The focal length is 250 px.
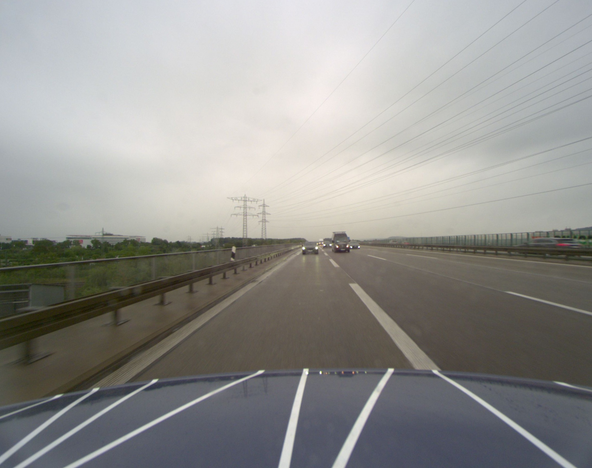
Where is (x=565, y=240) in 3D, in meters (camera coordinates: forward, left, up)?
(32.61, -36.64, -0.84)

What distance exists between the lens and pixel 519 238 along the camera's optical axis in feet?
133

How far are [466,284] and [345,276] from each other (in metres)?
4.88

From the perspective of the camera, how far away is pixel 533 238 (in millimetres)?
37690

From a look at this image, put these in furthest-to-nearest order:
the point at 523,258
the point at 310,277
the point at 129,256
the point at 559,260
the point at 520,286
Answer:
1. the point at 129,256
2. the point at 523,258
3. the point at 559,260
4. the point at 310,277
5. the point at 520,286

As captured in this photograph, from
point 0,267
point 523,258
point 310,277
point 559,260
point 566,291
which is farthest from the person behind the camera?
point 0,267

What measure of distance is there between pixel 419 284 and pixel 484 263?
997 cm

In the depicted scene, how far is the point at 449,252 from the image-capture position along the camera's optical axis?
26628mm

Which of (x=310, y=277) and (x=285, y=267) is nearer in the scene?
(x=310, y=277)

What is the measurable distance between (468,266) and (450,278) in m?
5.23

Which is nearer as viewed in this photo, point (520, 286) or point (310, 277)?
point (520, 286)

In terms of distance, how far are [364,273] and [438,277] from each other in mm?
3389

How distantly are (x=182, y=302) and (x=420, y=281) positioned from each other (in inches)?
332

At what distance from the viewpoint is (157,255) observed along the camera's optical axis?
4468cm

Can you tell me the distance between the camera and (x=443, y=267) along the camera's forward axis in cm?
1417

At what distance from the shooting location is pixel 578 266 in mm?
12261

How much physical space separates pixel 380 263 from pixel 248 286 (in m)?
11.2

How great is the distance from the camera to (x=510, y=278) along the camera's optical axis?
31.4ft

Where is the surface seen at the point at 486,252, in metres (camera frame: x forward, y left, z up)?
(19.33, -15.19, -1.50)

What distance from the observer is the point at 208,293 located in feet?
25.0

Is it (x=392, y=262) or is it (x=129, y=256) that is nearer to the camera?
(x=392, y=262)

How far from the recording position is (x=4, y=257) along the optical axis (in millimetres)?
69110

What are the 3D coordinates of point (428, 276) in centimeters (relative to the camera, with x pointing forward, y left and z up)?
(1090, -593, -191)
